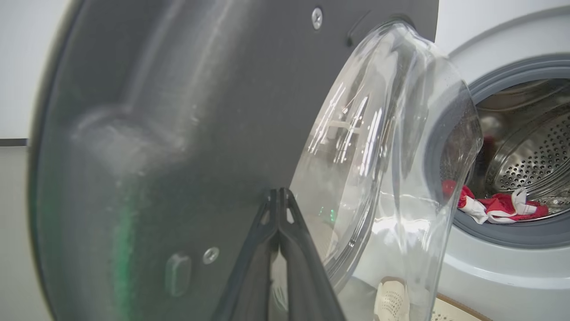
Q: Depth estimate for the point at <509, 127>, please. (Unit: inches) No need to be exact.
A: 21in
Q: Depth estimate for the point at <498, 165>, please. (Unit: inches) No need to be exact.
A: 22in
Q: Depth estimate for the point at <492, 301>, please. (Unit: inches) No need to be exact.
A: 16in
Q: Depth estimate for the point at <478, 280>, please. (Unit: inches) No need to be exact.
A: 16in
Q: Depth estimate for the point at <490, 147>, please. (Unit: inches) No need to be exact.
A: 22in
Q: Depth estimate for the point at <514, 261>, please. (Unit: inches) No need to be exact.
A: 15in
